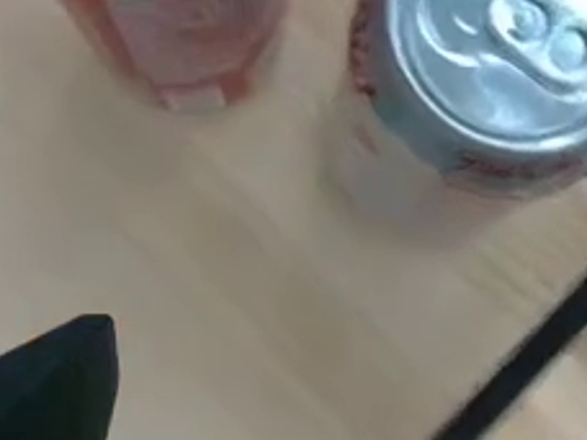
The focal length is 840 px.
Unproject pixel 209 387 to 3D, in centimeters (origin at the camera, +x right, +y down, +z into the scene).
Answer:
(-2.7, 5.4, 27.3)

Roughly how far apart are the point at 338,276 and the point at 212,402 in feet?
0.19

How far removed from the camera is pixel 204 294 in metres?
0.28

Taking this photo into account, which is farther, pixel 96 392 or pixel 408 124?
pixel 408 124

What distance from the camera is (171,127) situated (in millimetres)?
284

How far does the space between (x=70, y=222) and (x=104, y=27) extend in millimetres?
92

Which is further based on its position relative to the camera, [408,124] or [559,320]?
[559,320]

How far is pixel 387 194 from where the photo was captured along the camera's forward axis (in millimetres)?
220

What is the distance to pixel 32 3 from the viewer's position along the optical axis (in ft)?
0.95

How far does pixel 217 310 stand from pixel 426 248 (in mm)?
72

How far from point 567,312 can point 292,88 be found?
11.8 centimetres

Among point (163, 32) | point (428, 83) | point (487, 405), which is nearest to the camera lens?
point (428, 83)

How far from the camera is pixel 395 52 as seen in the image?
0.528 ft

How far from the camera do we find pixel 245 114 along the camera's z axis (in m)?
0.28

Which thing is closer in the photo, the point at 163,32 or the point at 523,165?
the point at 523,165

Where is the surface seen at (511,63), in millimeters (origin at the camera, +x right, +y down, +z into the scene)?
(43, -31, 160)

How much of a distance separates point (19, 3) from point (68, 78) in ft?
0.10

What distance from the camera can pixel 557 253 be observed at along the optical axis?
0.908 feet

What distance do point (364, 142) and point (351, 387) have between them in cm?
10.3

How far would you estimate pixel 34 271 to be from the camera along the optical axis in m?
0.28

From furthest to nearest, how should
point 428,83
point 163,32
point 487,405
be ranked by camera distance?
point 487,405
point 163,32
point 428,83

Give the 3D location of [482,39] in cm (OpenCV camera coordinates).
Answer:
(3.7, -3.5, 16.1)

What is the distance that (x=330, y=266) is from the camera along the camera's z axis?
27.8cm
